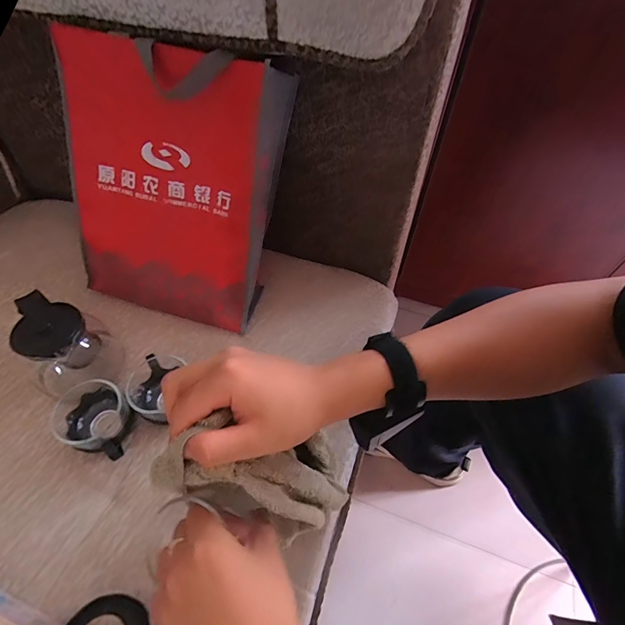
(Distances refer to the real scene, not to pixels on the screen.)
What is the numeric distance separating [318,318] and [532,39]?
417 millimetres

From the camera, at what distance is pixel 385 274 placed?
0.646 m

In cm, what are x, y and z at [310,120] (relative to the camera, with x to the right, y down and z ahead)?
(-0.2, -26.2, 50.2)

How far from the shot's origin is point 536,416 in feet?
1.315

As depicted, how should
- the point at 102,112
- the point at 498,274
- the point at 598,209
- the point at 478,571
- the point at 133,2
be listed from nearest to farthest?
the point at 133,2, the point at 102,112, the point at 478,571, the point at 598,209, the point at 498,274

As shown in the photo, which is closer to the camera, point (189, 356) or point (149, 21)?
point (149, 21)

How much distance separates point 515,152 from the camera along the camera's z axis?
0.682 metres

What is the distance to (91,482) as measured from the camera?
438 mm

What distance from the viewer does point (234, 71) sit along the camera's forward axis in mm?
404

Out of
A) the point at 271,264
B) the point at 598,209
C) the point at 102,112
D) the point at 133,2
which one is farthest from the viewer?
the point at 598,209

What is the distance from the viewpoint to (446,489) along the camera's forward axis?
0.787m

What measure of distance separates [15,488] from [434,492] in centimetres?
72.9

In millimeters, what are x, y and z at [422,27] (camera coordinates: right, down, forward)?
(108, -282, 364)

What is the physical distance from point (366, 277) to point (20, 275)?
58.6 cm

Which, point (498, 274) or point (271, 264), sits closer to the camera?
point (271, 264)

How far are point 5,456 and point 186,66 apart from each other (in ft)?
1.670

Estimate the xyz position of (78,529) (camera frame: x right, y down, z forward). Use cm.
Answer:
(-26.1, 24.1, 41.0)

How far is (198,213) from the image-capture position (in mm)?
495

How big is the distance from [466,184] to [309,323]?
50.7 centimetres

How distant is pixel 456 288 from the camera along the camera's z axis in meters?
1.051

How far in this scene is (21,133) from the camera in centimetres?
67.5

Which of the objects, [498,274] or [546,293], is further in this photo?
[498,274]

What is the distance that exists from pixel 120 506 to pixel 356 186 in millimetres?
513
